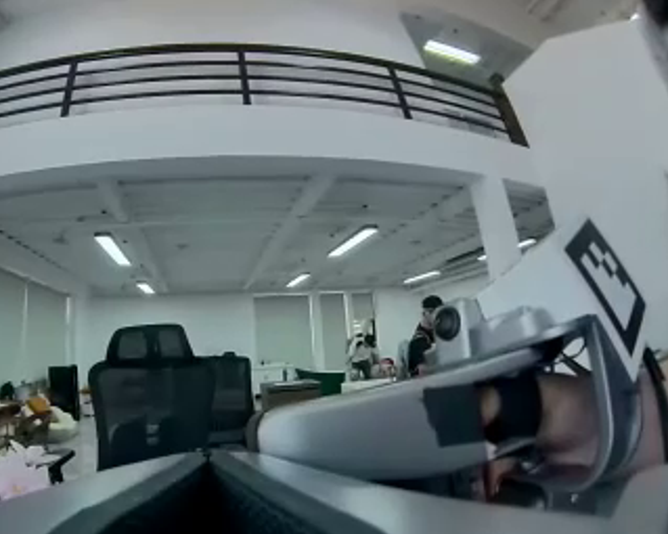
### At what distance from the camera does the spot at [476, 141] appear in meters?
Approximately 2.99 m.

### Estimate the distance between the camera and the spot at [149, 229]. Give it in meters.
Somewhere near 3.17 m.

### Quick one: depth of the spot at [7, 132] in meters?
Its depth is about 1.39 m.

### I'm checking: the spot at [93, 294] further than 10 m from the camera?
no

